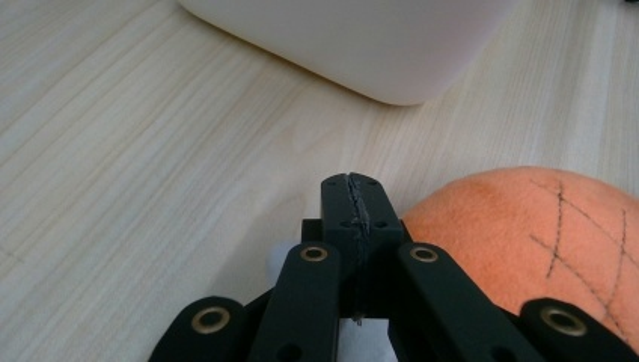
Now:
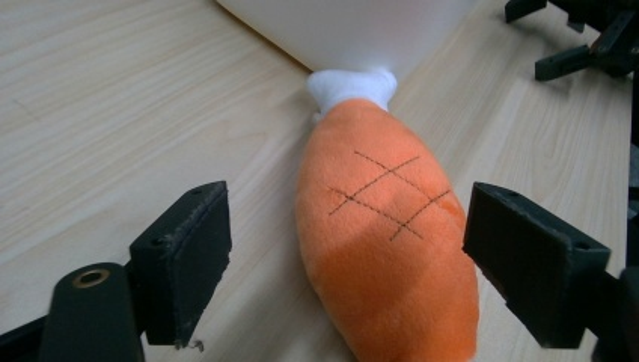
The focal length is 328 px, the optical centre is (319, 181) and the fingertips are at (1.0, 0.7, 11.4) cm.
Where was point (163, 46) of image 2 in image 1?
[147, 98]
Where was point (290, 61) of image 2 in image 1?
[306, 74]
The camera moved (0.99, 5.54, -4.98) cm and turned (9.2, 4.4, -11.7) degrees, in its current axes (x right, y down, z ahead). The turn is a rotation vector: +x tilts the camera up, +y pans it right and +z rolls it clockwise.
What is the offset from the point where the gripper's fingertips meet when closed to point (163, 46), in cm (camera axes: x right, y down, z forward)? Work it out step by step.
In image 1: (147, 98)
Lens distortion: small
Corrected for the turn = (147, 98) rotated by (-9.2, -4.4, 11.7) degrees = (136, 114)
Disparity in y = 114 - 46 = 68 px
Pixels from centre = 114 - 181 = -67 px
Depth = (focal length * move down - pixels from centre * move ahead) / disparity = (328 * 5.54 - (-67) * (-4.98)) / 68 = (1817.12 - 333.66) / 68 = 1483.46 / 68 = 21.8 cm
Right of the camera = (x - centre x) * depth / focal length = (163 - 319) * 21.8 / 328 = -10.4 cm
Down from the camera = (y - centre y) * depth / focal length = (46 - 181) * 21.8 / 328 = -9.0 cm
Offset = (right, down, depth) - fingertips = (-10.4, -9.0, 21.8) - (1.0, 0.7, 11.4) = (-11.4, -9.7, 10.4) cm
Would closing now pinch that exact spot? no
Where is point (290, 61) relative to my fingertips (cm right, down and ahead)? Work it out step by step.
In image 1: (306, 74)
Lens distortion: small
Corrected for the turn = (306, 74) rotated by (-9.2, -4.4, 11.7) degrees = (298, 126)
Disparity in y = 126 - 61 = 65 px
Pixels from centre = 126 - 181 = -55 px
Depth = (focal length * move down - pixels from centre * move ahead) / disparity = (328 * 5.54 - (-55) * (-4.98)) / 65 = (1817.12 - 273.9) / 65 = 1543.22 / 65 = 23.7 cm
Right of the camera = (x - centre x) * depth / focal length = (290 - 319) * 23.7 / 328 = -2.1 cm
Down from the camera = (y - centre y) * depth / focal length = (61 - 181) * 23.7 / 328 = -8.7 cm
Offset = (right, down, depth) - fingertips = (-2.1, -8.7, 23.7) - (1.0, 0.7, 11.4) = (-3.1, -9.4, 12.3) cm
Would closing now pinch that exact spot? no
